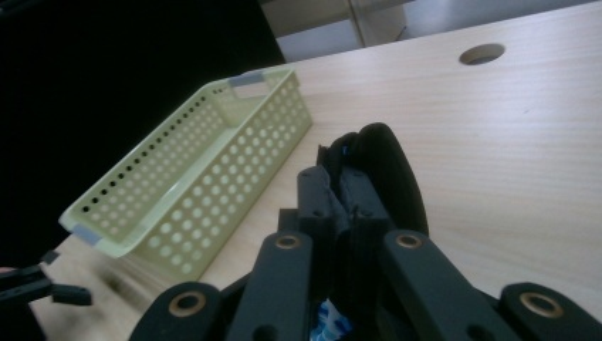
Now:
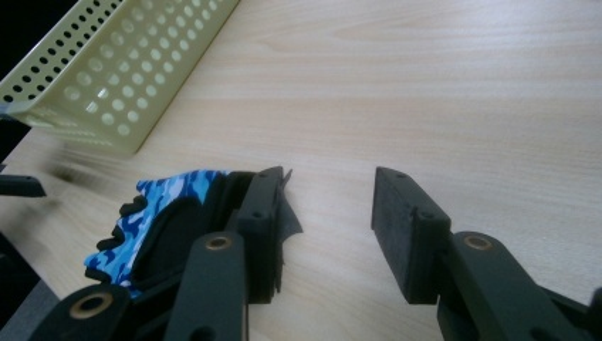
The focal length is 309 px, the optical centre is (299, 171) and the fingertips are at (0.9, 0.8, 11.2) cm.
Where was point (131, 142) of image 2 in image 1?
[190, 278]
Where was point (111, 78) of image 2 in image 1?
[186, 224]
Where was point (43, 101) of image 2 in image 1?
[132, 251]
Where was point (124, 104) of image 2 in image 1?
[191, 245]
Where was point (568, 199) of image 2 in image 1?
out of view
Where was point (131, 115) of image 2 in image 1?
[195, 254]
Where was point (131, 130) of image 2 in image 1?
[192, 267]
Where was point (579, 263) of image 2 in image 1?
out of view
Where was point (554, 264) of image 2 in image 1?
out of view
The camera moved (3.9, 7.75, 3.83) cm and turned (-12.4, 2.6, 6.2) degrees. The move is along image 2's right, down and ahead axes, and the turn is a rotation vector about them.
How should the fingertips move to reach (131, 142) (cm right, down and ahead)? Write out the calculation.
Match in image 1: (190, 278)
Lens distortion: small
With the camera's turn undone = (190, 278) rotated by (12.4, -2.6, -6.2) degrees = (189, 220)
Shift in y = 220 - 142 = 78 px
Pixels from centre = 220 - 171 = 49 px
Depth = (focal length * move down - pixels from centre * move ahead) / shift = (309 * 7.75 - 49 * 3.83) / 78 = (2394.75 - 187.67) / 78 = 2207.08 / 78 = 28.3 cm
Right of the camera: about -15.6 cm
Down from the camera: about -2.6 cm
Offset = (right, down, depth) - fingertips = (-15.6, -2.6, 28.3) - (0.9, 0.8, 11.2) = (-16.5, -3.4, 17.1) cm
Between the fingers? no
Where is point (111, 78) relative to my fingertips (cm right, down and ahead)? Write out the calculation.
Match in image 1: (186, 224)
Lens distortion: small
With the camera's turn undone = (186, 224) rotated by (12.4, -2.6, -6.2) degrees = (175, 170)
Shift in y = 170 - 78 = 92 px
Pixels from centre = 170 - 171 = -1 px
Depth = (focal length * move down - pixels from centre * move ahead) / shift = (309 * 7.75 - (-1) * 3.83) / 92 = (2394.75 - (-3.83)) / 92 = 2398.58 / 92 = 26.1 cm
Right of the camera: about -16.1 cm
Down from the camera: about -7.9 cm
Offset = (right, down, depth) - fingertips = (-16.1, -7.9, 26.1) - (0.9, 0.8, 11.2) = (-17.0, -8.7, 14.9) cm
Between the fingers? no
